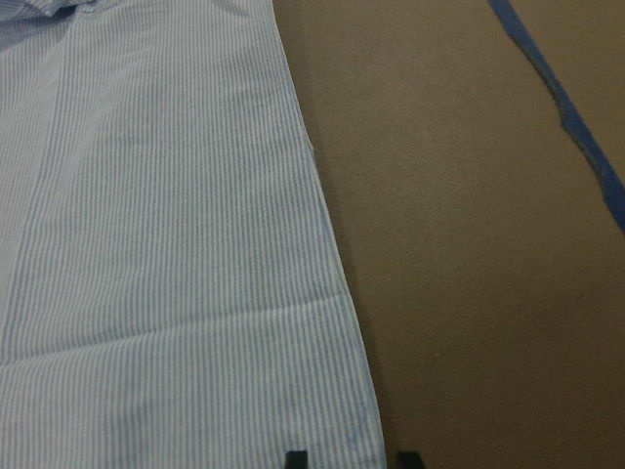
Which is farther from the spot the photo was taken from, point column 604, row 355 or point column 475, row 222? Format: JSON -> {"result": "point column 475, row 222"}
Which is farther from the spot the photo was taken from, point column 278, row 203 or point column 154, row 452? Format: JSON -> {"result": "point column 278, row 203"}
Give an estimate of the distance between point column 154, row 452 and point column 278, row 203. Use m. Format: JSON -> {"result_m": 0.114}
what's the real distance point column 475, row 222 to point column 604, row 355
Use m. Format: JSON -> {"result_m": 0.066}
